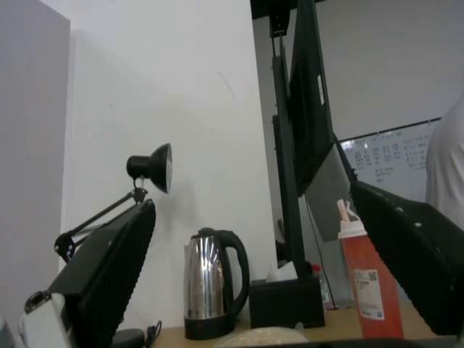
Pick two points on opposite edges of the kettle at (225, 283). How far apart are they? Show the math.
Real span ≈ 19.8 cm
Opposite edges: (183, 283), (249, 283)
Span in the image = 249 − 183 = 66 px
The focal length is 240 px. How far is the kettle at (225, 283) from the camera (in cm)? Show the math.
Depth = focal length × real span ÷ span in the image = 240 × 19.8 ÷ 66 = 72.0 cm
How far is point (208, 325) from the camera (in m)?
0.645
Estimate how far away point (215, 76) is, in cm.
85.7
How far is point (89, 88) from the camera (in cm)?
94.0
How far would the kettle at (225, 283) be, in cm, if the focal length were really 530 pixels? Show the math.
Depth = focal length × real span ÷ span in the image = 530 × 19.8 ÷ 66 = 159.0 cm
